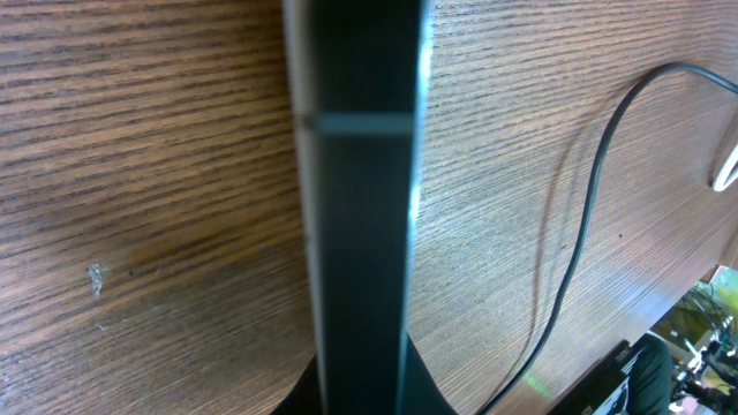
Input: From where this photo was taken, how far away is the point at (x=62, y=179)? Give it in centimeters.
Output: Roughly 7.0 centimeters.
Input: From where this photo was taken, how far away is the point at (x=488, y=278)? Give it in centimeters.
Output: Roughly 18.5 centimeters.
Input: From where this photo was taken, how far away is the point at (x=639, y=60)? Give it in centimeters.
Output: Roughly 18.0 centimeters.
